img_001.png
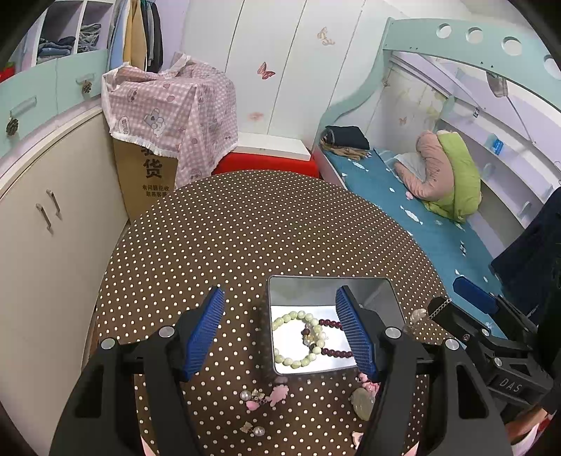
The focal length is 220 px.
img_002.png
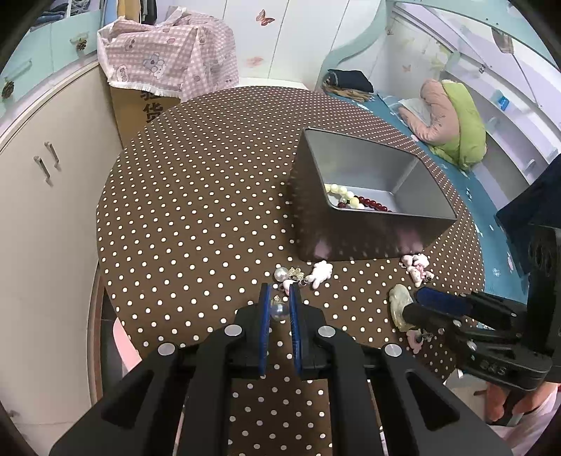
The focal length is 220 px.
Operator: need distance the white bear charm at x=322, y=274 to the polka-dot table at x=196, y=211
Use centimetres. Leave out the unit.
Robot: 12.4
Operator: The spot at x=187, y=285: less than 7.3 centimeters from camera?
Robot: No.
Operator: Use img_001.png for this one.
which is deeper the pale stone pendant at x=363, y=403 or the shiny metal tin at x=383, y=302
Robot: shiny metal tin
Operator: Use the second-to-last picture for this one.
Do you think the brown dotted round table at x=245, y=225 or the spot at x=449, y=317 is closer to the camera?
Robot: spot at x=449, y=317
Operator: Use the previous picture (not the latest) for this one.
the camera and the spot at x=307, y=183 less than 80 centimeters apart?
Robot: Yes.
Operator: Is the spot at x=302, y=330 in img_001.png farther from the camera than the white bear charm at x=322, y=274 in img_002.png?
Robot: Yes.
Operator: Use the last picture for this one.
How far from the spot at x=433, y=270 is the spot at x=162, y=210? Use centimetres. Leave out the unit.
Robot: 29.6
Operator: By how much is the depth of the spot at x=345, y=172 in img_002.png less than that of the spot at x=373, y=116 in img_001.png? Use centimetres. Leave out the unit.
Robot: 128.3
